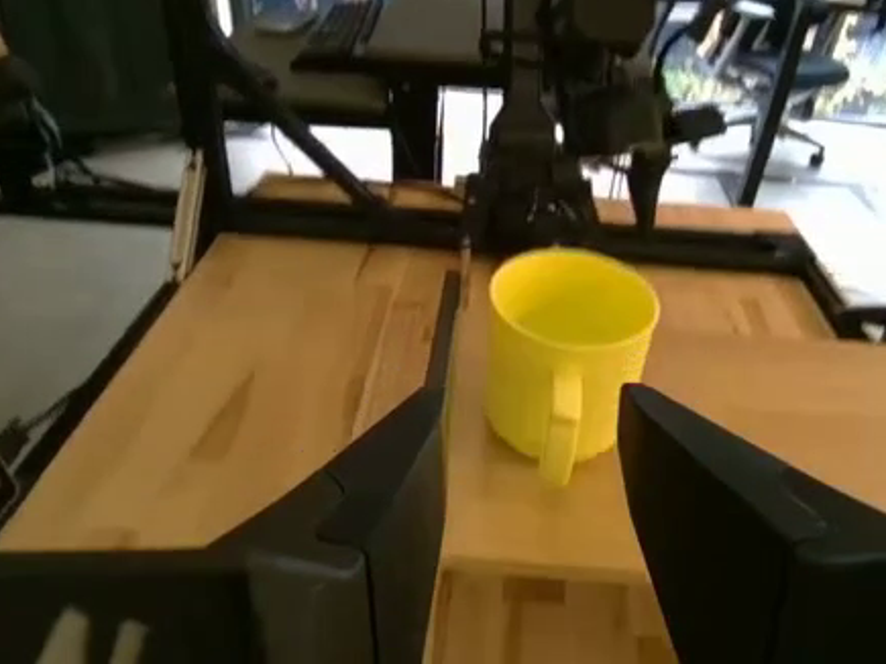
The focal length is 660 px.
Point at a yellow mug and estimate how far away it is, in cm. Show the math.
Position in the image: (573, 304)
Endpoints: (529, 455), (587, 252)
Span in pixels = √((587 - 529)² + (455 - 252)²) = 211 px
True span ≈ 11.5 cm
Depth = focal length · true span / span in pixels = 660 · 11.5 / 211 = 36.0 cm
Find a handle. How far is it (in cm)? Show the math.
Position in the image: (569, 381)
Endpoints: (553, 483), (571, 368)
Span in pixels = √((571 - 553)² + (483 - 368)²) = 116 px
True span ≈ 5.4 cm
Depth = focal length · true span / span in pixels = 660 · 5.4 / 116 = 30.7 cm
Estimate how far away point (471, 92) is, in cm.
106.7
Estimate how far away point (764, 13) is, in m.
2.995
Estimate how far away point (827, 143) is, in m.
3.632
